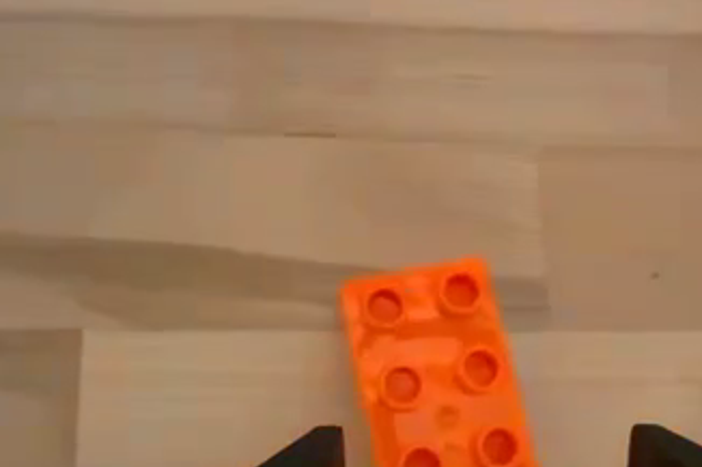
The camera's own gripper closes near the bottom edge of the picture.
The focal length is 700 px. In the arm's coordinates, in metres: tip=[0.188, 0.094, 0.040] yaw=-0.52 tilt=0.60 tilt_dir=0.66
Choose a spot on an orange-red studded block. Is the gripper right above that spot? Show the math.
Orange-red studded block: at (448, 422)
Where the gripper would land: (419, 464)
Gap right in the image ≈ 0.006 m
Gap up in the image ≈ 0.008 m
Image right, in the arm's axes = (cos(yaw), sin(yaw)) = (cos(-0.52), sin(-0.52)) = (0.868, -0.497)
Image up, in the arm's axes = (-sin(yaw), cos(yaw)) = (0.497, 0.868)
Move = gap right × image right + gap up × image up = 0.006 × (0.868, -0.497) + 0.008 × (0.497, 0.868) = (0.009, 0.004) m
Goal = tip + move = (0.188, 0.094) + (0.009, 0.004) = (0.197, 0.098) m
Distance to move = √(0.009² + 0.004²) = 0.010 m
Lined up (within 0.02 m)? 0.010 < 0.02, so yes
